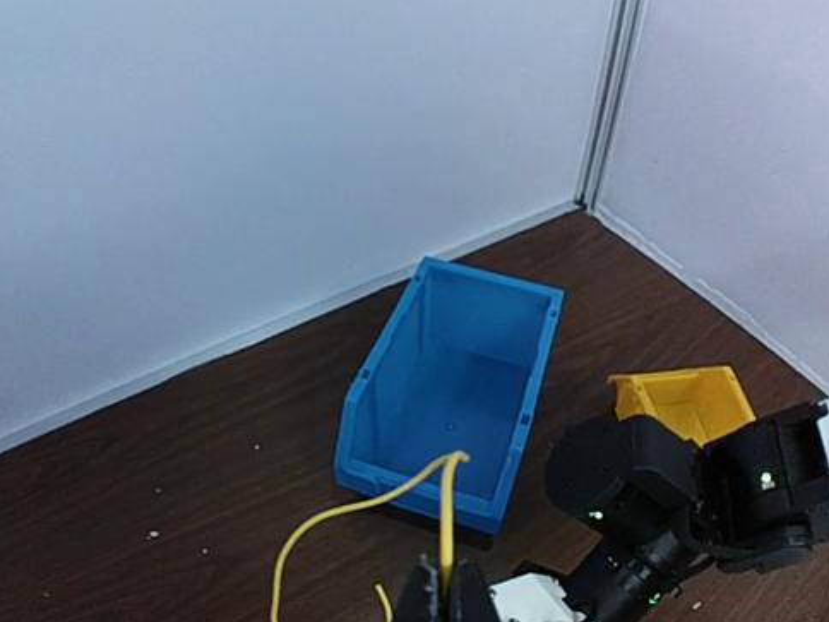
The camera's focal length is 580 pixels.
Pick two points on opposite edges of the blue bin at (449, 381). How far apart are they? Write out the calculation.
Actual span ≈ 14.9 cm
Opposite edges: (365, 364), (532, 414)
Span in pixels = sqrt((532 - 365)^2 + (414 - 364)^2) = 174 px
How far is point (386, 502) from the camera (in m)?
0.51
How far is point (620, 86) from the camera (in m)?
0.81
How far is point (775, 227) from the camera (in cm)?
68.9
